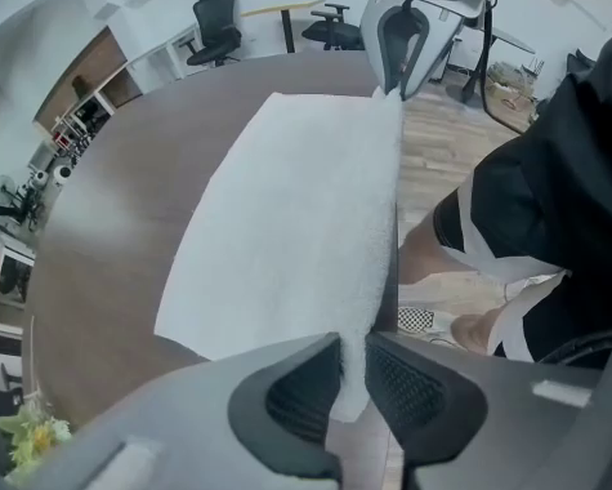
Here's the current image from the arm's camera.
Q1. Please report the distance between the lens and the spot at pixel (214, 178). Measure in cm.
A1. 19.0 centimeters

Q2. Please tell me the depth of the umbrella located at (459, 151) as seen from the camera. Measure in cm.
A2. I can't see the umbrella here.

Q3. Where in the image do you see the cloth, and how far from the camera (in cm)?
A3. (348, 379), 10.8 centimeters

